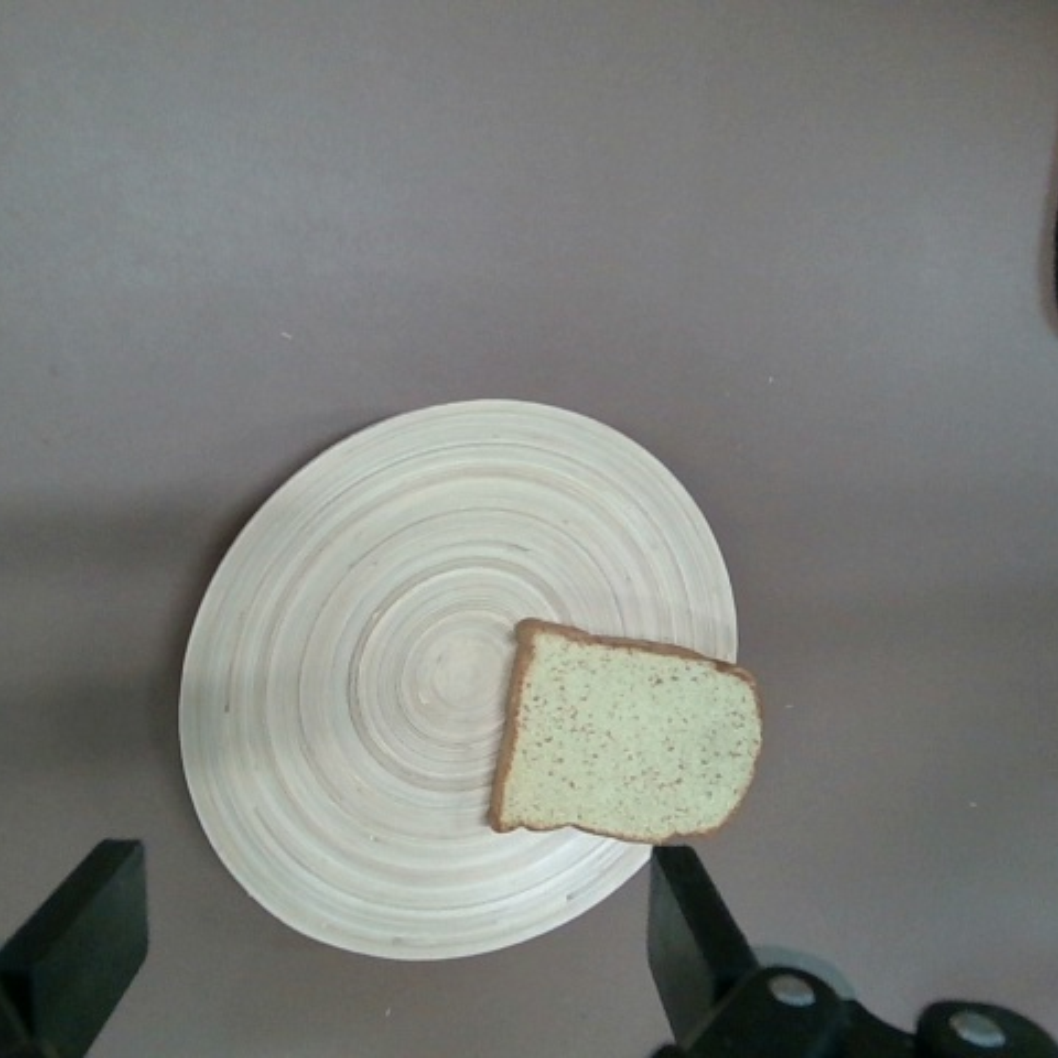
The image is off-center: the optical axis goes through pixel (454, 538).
Report the vector from the camera to the bread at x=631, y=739 as three numbers in centimetres, with axes x right, y down, z forward.
9.7, 11.0, 46.6
